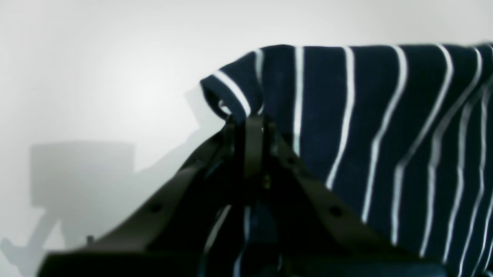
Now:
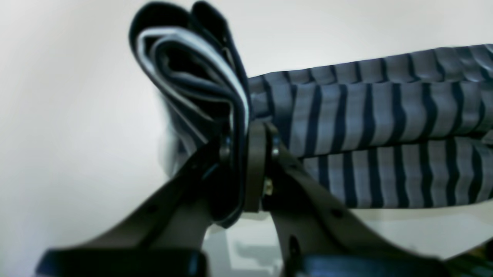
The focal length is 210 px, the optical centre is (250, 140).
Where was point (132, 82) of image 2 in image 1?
[125, 175]
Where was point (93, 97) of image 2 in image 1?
[36, 193]
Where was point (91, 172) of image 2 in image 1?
out of view
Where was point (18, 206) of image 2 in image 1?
out of view
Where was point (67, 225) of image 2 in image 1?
out of view
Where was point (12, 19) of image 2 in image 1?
out of view
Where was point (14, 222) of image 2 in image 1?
out of view
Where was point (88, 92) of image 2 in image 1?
[25, 181]
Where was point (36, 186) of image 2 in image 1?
out of view
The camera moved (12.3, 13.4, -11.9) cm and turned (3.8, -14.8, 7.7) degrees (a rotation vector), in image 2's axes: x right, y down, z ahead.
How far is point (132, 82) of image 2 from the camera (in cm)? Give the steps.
Match in image 1: (125, 175)
Lens distortion: small
Without the rotation = (125, 175) rotated by (-3.8, 14.8, -7.7) degrees = (195, 197)
Shift in y = 197 − 82 = 115 px
Pixels from centre = 197 − 140 = 57 px
Depth = (focal length × move down − pixels from centre × move ahead) ÷ shift = (210 × 13.4 − 57 × (-11.9)) ÷ 115 = (2814 − (-678.3)) ÷ 115 = 3492.3 ÷ 115 = 30.4 cm
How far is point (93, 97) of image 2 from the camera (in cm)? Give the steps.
Match in image 1: (36, 193)
Lens distortion: small
Without the rotation = (36, 193) rotated by (-3.8, 14.8, -7.7) degrees = (130, 217)
Shift in y = 217 − 97 = 120 px
Pixels from centre = 217 − 140 = 77 px
Depth = (focal length × move down − pixels from centre × move ahead) ÷ shift = (210 × 13.4 − 77 × (-11.9)) ÷ 120 = (2814 − (-916.3)) ÷ 120 = 3730.3 ÷ 120 = 31.1 cm
